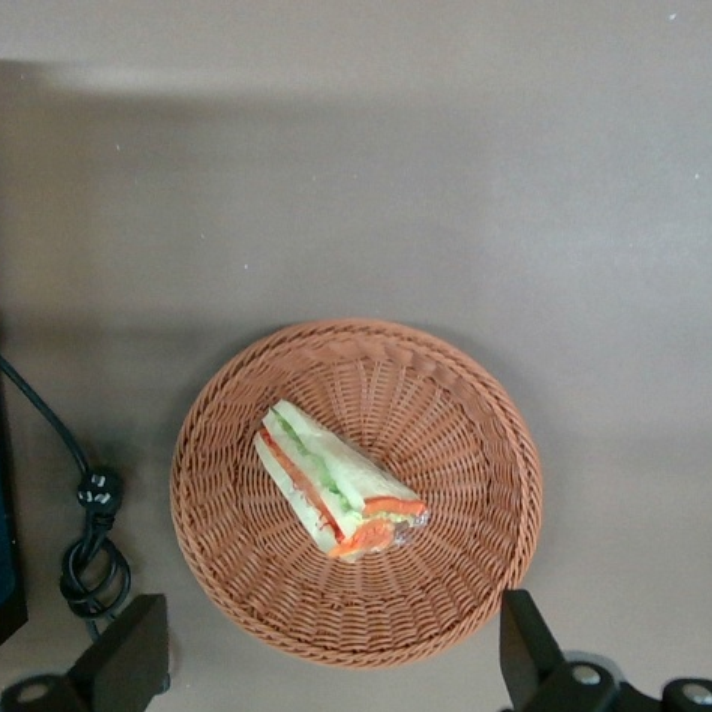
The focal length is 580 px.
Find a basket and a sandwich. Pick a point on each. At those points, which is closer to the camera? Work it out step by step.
Basket: at (383, 601), depth ≈ 49.1 cm
Sandwich: at (340, 484), depth ≈ 43.0 cm
Comparison: 43.0 < 49.1
Closer to the camera: sandwich
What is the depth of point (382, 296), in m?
0.488
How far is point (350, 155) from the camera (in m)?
0.470
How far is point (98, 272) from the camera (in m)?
0.487
